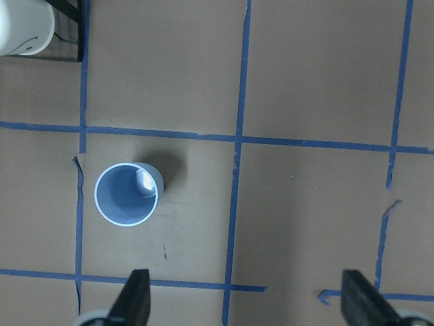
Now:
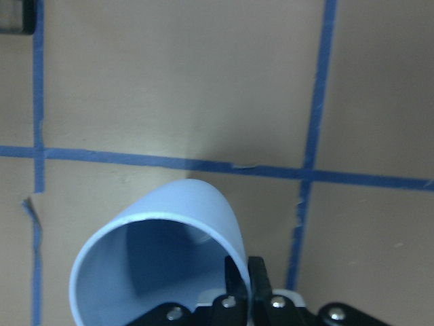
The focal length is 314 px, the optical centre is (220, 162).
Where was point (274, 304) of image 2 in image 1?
on the gripper
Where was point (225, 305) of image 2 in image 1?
on the gripper
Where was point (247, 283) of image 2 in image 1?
on the gripper
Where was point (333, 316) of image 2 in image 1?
on the gripper
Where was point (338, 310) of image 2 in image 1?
on the gripper
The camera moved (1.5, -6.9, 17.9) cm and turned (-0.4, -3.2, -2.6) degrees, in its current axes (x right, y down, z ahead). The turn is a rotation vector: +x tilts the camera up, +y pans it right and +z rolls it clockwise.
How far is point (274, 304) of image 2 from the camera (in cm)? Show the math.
Same point in image 1: it moves with the camera, so can't triangulate
Estimated depth ≈ 11.2 cm
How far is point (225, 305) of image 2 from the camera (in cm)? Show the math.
Same point in image 1: it moves with the camera, so can't triangulate
Estimated depth ≈ 11.1 cm
